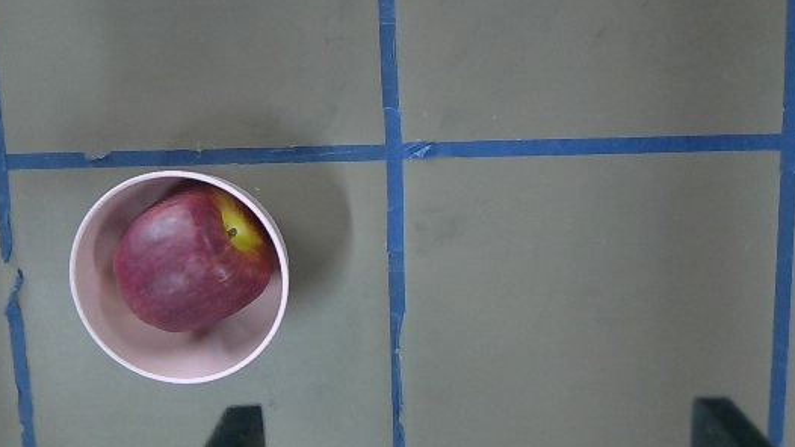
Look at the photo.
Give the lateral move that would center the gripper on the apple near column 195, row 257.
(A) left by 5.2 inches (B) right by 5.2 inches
(A)
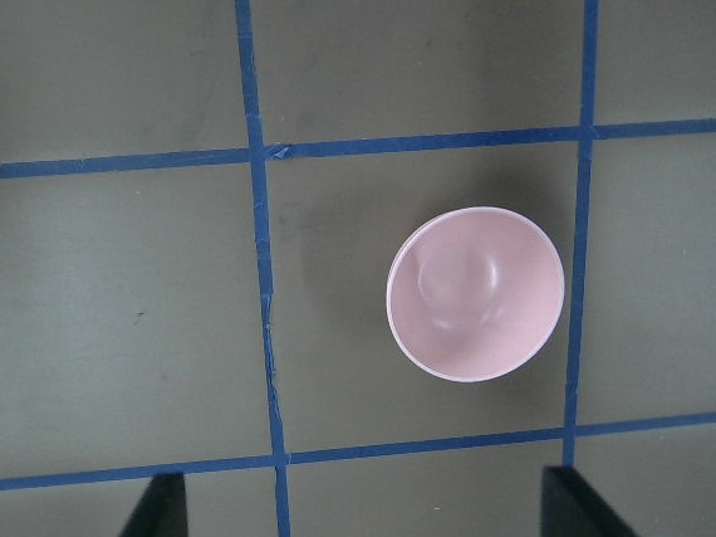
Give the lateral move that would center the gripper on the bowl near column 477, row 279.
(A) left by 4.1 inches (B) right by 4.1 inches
(B)
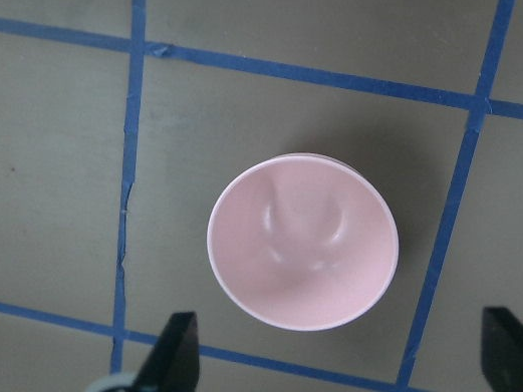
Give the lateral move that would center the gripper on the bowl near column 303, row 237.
left by 0.5 inches
